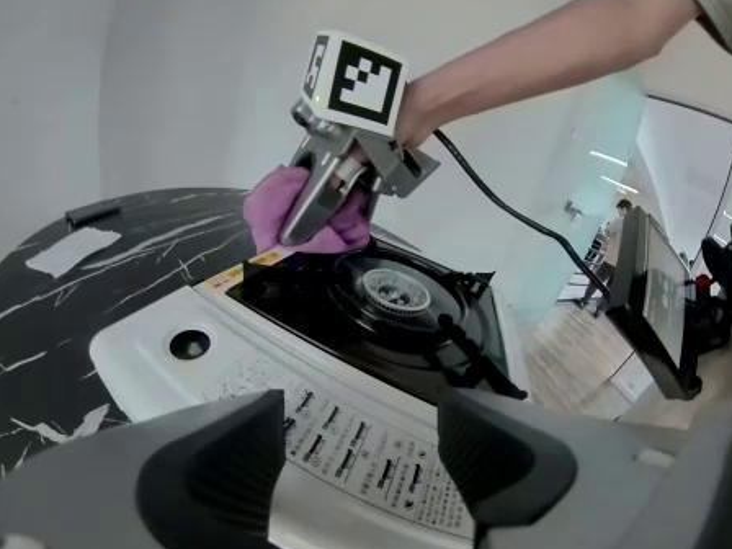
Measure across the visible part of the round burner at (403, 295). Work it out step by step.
True size ≈ 6.8 cm
Endpoints: (361, 278), (428, 305)
Size in the image = √((428 - 361)² + (305 - 278)²) = 72 px
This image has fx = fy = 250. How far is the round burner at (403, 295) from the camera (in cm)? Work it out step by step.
Distance = focal length · true size / size in the image = 250 · 6.8 / 72 = 23.6 cm
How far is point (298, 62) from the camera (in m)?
0.675
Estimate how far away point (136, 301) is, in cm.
21.9
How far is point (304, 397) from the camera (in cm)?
11.3
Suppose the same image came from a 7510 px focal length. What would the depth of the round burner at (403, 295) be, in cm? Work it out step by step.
Distance = focal length · true size / size in the image = 7510 · 6.8 / 72 = 709.3 cm
